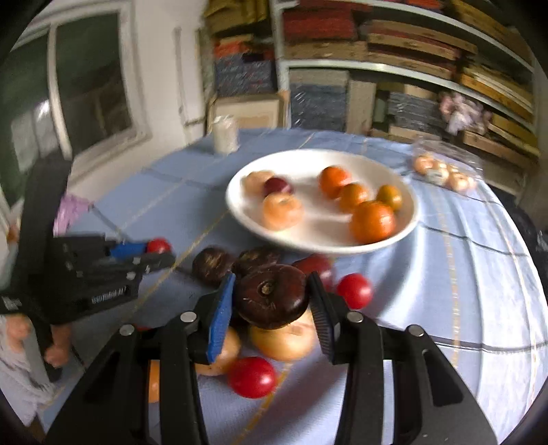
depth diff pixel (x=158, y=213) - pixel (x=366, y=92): -72.3 centimeters.
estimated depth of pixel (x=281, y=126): 131.4 centimeters.
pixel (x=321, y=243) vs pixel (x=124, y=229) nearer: Pixel (x=321, y=243).
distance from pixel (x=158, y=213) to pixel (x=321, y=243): 26.2 centimeters.
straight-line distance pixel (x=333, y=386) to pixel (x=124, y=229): 35.5 centimeters.
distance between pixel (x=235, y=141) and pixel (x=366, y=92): 107.8 centimeters.
